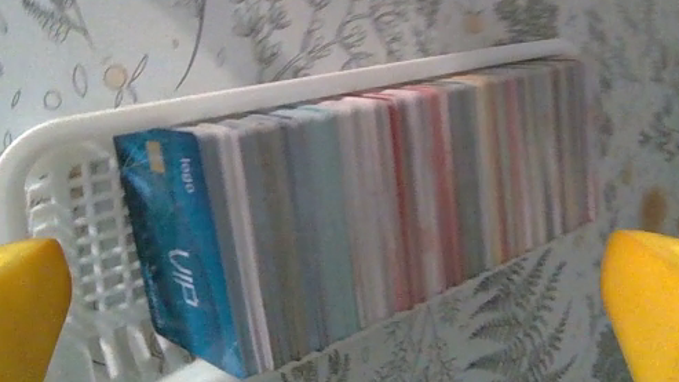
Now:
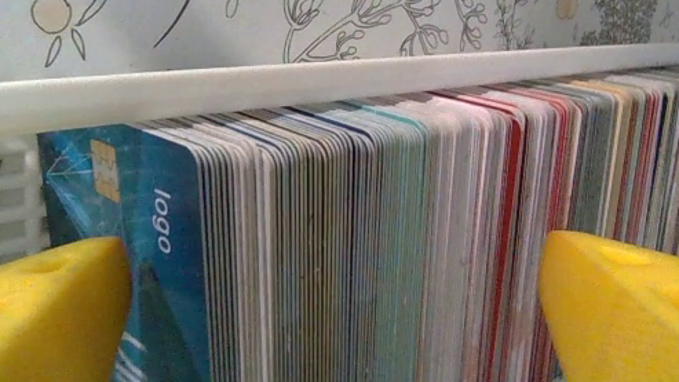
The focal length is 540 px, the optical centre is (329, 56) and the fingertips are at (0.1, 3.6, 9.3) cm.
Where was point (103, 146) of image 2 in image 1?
[153, 143]
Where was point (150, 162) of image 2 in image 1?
[176, 145]
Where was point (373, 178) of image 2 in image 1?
[299, 142]
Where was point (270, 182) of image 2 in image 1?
[237, 146]
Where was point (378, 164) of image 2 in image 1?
[300, 135]
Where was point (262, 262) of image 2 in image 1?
[240, 189]
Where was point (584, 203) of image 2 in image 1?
[463, 155]
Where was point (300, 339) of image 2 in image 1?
[270, 235]
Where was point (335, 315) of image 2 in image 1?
[290, 221]
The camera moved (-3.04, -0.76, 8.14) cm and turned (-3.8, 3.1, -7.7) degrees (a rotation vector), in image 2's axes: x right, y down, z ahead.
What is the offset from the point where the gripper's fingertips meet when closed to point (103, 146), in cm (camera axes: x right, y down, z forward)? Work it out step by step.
In image 1: (153, 143)
Lens distortion: small
Corrected for the turn = (153, 143) rotated by (3.8, -3.1, 7.7) degrees = (114, 81)
Shift in y = 81 − 146 = -65 px
Pixels from centre = 81 − 56 = 25 px
Depth = (focal length × move down − pixels from centre × move ahead) / shift = (540 × (-0.76) − 25 × 8.14) / (-65) = (-410.4 − 203.5) / (-65) = -613.9 / (-65) = 9.4 cm
Right of the camera = (x − centre x) × depth / focal length = (103 − 329) × 9.4 / 540 = -3.9 cm
Down from the camera = (y − centre y) × depth / focal length = (146 − 56) × 9.4 / 540 = 1.6 cm
From the fingertips = (right, down, depth) − fingertips = (-3.9, 1.6, 9.4) − (0.1, 3.6, 9.3) = (-4.0, -2.0, 0.1) cm
Between the fingers? maybe
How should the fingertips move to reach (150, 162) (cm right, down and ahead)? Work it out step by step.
In image 1: (176, 145)
Lens distortion: small
Corrected for the turn = (176, 145) rotated by (3.8, -3.1, 7.7) degrees = (137, 86)
Shift in y = 86 − 162 = -76 px
Pixels from centre = 86 − 56 = 30 px
Depth = (focal length × move down − pixels from centre × move ahead) / shift = (540 × (-0.76) − 30 × 8.14) / (-76) = (-410.4 − 244.2) / (-76) = -654.6 / (-76) = 8.6 cm
Right of the camera = (x − centre x) × depth / focal length = (150 − 329) × 8.6 / 540 = -2.9 cm
Down from the camera = (y − centre y) × depth / focal length = (162 − 56) × 8.6 / 540 = 1.7 cm
From the fingertips = (right, down, depth) − fingertips = (-2.9, 1.7, 8.6) − (0.1, 3.6, 9.3) = (-3.0, -1.9, -0.7) cm
Between the fingers? no
